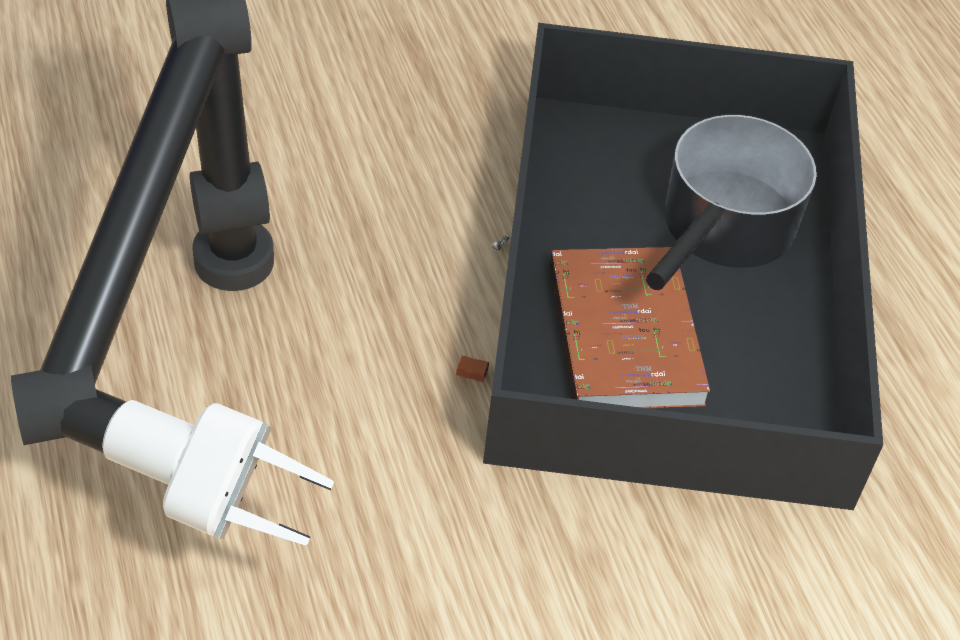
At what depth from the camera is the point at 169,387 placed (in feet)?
5.651

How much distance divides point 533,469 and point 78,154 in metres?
0.713

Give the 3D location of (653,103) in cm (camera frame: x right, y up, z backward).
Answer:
(22.7, 28.3, -205.4)

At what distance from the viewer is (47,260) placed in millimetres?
1829

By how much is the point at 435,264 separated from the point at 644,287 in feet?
0.818

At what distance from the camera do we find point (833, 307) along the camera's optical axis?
186.4 centimetres

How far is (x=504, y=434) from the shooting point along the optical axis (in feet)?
5.390

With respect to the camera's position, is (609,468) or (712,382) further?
(712,382)

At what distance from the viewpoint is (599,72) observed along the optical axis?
2.024 metres

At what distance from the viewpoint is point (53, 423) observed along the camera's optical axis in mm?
1516

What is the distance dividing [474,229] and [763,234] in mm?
346

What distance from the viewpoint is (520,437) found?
1644mm

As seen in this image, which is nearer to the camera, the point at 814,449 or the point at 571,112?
the point at 814,449

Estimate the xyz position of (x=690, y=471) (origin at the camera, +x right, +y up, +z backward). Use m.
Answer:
(0.222, -0.160, -1.658)

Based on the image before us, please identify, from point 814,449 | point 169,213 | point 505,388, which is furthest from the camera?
point 169,213

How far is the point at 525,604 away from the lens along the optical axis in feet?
5.180

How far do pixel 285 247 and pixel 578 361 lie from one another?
0.385m
